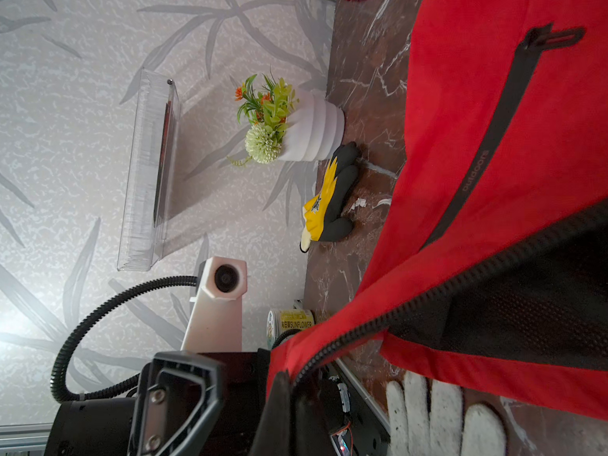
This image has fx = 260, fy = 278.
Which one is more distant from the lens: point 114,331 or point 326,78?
point 326,78
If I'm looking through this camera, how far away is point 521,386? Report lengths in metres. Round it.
0.18
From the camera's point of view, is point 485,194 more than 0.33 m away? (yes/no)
No
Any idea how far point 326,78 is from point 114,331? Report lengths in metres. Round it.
0.77
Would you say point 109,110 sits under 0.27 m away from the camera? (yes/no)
No
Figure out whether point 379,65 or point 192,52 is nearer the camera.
point 379,65
